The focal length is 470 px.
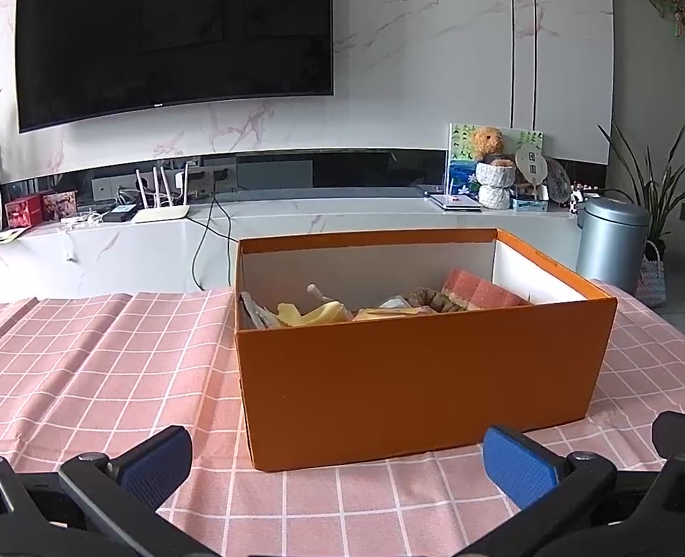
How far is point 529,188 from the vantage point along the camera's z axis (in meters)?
1.67

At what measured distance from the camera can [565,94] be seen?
164.2 cm

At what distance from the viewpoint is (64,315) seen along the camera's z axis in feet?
1.87

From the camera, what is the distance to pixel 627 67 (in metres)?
1.62

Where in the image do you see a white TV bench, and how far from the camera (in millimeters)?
(273, 220), 1510 millimeters

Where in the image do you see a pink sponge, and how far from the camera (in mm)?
(480,289), 427 mm

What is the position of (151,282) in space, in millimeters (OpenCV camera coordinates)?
(-663, 6, 1538)

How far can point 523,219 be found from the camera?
1.57 m

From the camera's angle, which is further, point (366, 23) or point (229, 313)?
point (366, 23)

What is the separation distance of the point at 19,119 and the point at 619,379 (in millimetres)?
1977

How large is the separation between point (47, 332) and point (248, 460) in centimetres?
38.1

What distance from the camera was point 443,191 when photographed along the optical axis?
178.3 cm

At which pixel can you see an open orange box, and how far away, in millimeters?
[417, 377], 312 millimeters

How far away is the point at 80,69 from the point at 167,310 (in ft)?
4.45

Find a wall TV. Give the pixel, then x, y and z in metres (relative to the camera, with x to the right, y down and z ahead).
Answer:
(176,20), at (-0.563, -0.905, 1.370)

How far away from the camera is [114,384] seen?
42.4 cm

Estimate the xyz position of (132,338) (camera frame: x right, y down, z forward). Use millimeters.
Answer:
(-248, 68, 512)

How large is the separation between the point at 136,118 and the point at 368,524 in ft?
5.61

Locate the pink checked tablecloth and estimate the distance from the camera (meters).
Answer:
(42, 377), 0.424 meters

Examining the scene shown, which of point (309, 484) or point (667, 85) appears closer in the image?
point (309, 484)

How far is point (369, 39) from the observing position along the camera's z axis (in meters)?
1.54

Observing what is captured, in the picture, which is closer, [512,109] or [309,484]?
[309,484]
